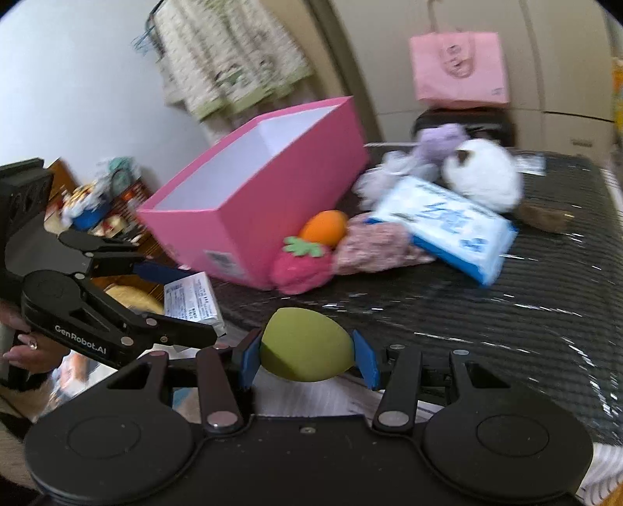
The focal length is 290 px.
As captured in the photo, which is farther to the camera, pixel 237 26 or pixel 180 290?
pixel 237 26

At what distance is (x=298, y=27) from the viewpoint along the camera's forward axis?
0.94 meters

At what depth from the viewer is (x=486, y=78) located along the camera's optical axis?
0.61 metres

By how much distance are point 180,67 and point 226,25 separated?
0.869ft

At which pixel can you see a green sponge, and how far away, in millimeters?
(306, 346), 132 millimeters

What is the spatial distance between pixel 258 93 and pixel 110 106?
2.753 feet

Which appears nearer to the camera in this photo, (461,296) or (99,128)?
(461,296)

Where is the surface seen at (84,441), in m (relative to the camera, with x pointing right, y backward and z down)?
(-0.045, -0.038, 0.035)

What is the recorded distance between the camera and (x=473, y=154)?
0.757 feet

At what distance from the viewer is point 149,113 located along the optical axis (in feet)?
4.04

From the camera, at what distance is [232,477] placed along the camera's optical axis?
0.132 feet

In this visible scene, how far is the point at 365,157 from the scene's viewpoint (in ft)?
1.38

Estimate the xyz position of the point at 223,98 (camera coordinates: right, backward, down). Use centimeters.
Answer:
(-30.4, -90.3, -62.9)

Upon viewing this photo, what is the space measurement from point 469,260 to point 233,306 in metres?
0.23

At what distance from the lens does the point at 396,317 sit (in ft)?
0.73

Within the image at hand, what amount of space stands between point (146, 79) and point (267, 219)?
1540 mm

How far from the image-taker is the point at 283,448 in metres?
0.05

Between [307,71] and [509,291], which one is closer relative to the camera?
[509,291]
